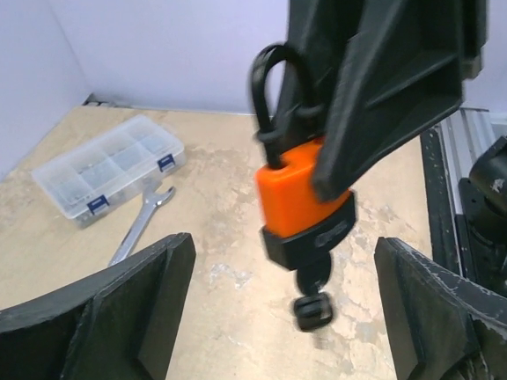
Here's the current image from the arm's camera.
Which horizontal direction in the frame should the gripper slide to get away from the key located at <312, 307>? left
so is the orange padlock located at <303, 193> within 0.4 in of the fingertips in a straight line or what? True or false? false
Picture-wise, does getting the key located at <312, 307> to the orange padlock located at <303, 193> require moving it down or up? up
